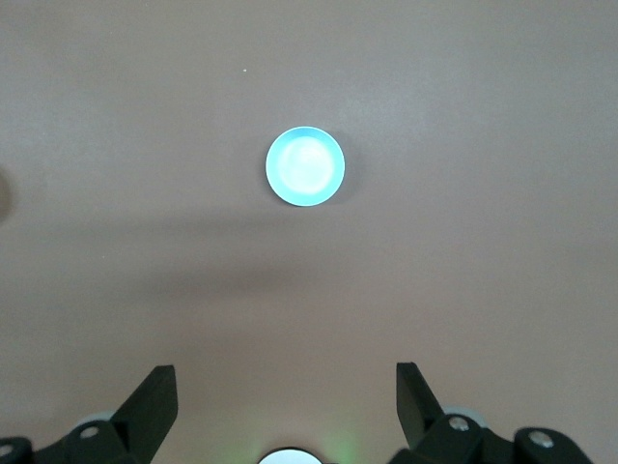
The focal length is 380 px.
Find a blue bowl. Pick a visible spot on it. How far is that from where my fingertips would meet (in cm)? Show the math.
Where the fingertips would meet: at (286, 369), depth ≈ 16.4 cm
Blue bowl: at (305, 166), depth ≈ 60.2 cm
Forward = object depth - fingertip depth = 60.2 - 16.4 = 43.8 cm
Right of the fingertips ≈ 0.1 cm
Down from the fingertips ≈ -16.7 cm
Distance = √(forward² + right² + down²) = √(43.8² + 0.1² + (-16.7)²) = 46.9 cm
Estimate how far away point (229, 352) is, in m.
0.679
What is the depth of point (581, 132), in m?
0.594
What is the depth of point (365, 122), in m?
0.596
